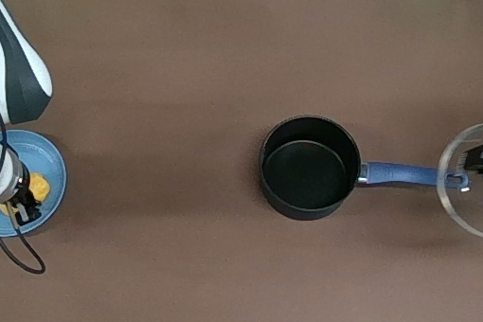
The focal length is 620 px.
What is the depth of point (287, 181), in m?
1.112
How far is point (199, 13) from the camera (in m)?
1.214
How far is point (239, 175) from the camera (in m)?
1.117
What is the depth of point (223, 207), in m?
1.097
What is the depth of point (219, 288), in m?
1.050
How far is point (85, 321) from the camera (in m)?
1.033
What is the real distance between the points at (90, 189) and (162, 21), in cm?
37.1
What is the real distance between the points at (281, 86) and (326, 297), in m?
0.404
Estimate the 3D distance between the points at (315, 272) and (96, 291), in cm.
37.7
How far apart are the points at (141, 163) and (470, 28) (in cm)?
69.4
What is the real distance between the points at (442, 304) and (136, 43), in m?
0.739
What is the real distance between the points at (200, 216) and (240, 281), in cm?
13.5
